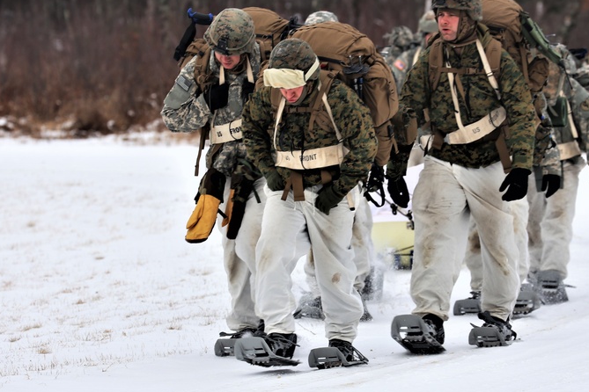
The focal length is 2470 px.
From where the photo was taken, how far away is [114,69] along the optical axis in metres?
51.1

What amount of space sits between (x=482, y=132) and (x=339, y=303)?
149 centimetres

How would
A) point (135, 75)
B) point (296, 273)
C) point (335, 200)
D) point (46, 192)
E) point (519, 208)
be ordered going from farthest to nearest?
point (135, 75) > point (46, 192) > point (296, 273) > point (519, 208) > point (335, 200)

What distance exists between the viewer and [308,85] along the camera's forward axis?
14046 mm

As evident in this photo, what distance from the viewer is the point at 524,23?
15553 mm

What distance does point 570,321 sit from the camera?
17980mm

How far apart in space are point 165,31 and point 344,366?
40469mm

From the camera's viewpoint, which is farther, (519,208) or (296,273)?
(296,273)

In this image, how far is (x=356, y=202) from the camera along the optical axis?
48.3ft

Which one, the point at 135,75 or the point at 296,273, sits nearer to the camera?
the point at 296,273

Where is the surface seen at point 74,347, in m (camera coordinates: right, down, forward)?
(-1.49, 1.03, 16.78)

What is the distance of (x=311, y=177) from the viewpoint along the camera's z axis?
563 inches

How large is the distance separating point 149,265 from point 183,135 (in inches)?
912

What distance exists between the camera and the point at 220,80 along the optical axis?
15354mm

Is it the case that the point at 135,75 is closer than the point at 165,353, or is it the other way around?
the point at 165,353

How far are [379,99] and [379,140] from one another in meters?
0.30

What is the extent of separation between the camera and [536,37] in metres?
15.4

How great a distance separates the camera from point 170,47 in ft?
176

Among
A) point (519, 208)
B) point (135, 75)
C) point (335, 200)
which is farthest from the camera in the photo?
point (135, 75)

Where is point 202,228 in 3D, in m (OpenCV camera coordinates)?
(-0.56, 0.20, 15.01)

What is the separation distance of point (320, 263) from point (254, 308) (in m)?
1.58

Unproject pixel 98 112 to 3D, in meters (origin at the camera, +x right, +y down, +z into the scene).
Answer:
(-3.81, -1.61, 47.96)

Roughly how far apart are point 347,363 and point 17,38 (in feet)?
134
